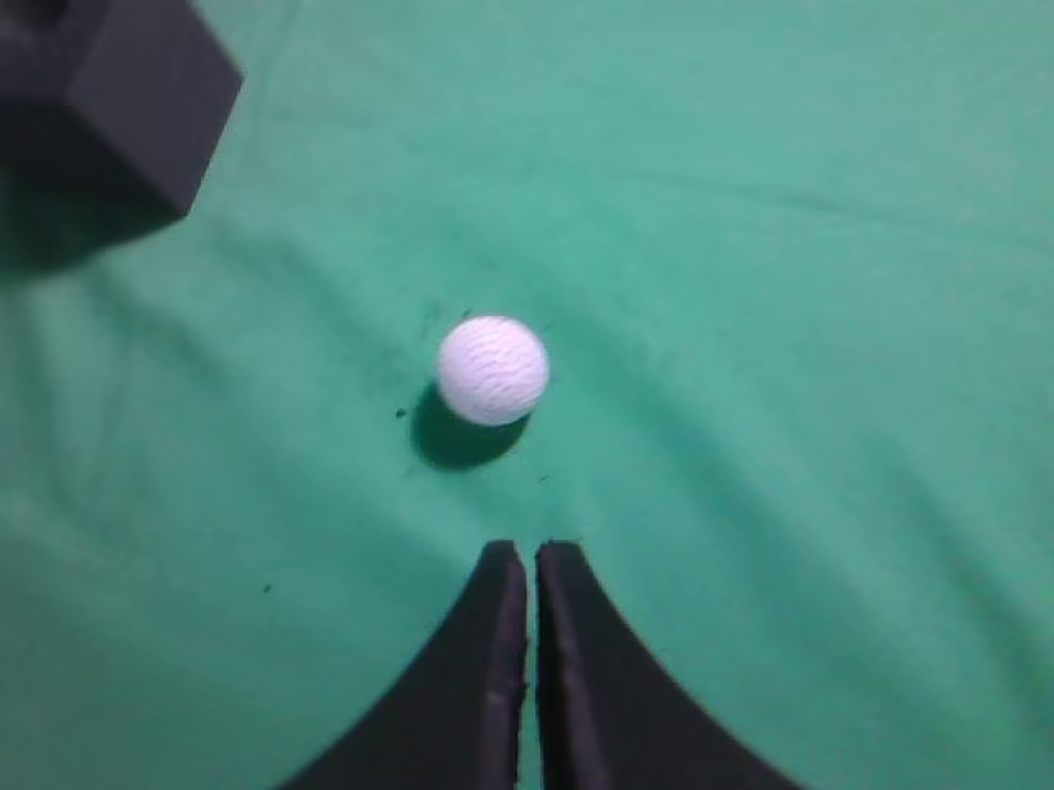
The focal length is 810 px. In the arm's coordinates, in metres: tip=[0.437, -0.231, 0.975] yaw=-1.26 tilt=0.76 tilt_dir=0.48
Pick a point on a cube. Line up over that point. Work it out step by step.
Cube: pixel (114, 97)
Where the gripper would land: (591, 588)
Offset right in the image ≈ -0.157 m
Offset up in the image ≈ 0.165 m
Image right, in the arm's axes = (cos(yaw), sin(yaw)) = (cos(-1.26), sin(-1.26)) = (0.306, -0.952)
Image up, in the arm's axes = (-sin(yaw), cos(yaw)) = (0.952, 0.306)
Move = offset right × image right + offset up × image up = -0.157 × (0.306, -0.952) + 0.165 × (0.952, 0.306) = (0.109, 0.200) m
Goal = tip + move = (0.437, -0.231) + (0.109, 0.200) = (0.546, -0.031) m
Length of the move = √(0.109² + 0.200²) = 0.228 m
Lined up before the move (within 0.02 m)? 0.228 ≥ 0.02, so no
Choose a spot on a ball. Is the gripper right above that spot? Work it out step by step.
Ball: pixel (491, 367)
Where the gripper would land: (591, 588)
Offset right in the image ≈ -0.031 m
Offset up in the image ≈ 0.072 m
Image right, in the arm's axes = (cos(yaw), sin(yaw)) = (cos(-1.26), sin(-1.26)) = (0.306, -0.952)
Image up, in the arm's axes = (-sin(yaw), cos(yaw)) = (0.952, 0.306)
Move = offset right × image right + offset up × image up = -0.031 × (0.306, -0.952) + 0.072 × (0.952, 0.306) = (0.059, 0.052) m
Goal = tip + move = (0.437, -0.231) + (0.059, 0.052) = (0.496, -0.179) m
Length of the move = √(0.059² + 0.052²) = 0.079 m
Lined up (within 0.02 m)? 0.079 ≥ 0.02, so no
